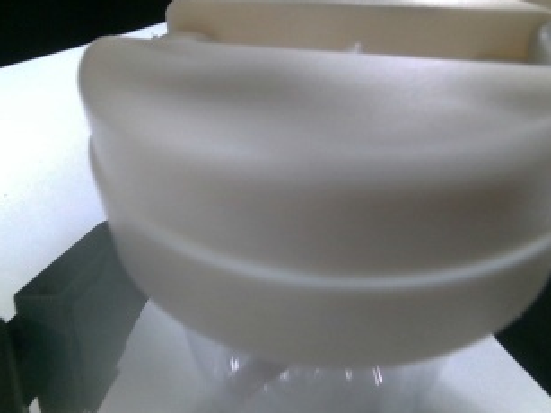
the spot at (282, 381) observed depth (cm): 13.6
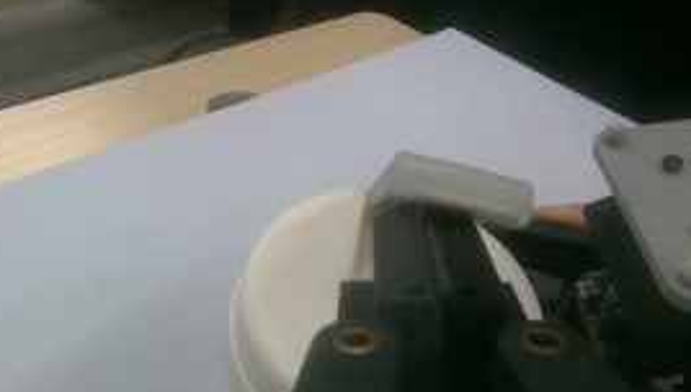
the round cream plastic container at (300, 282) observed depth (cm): 13.6
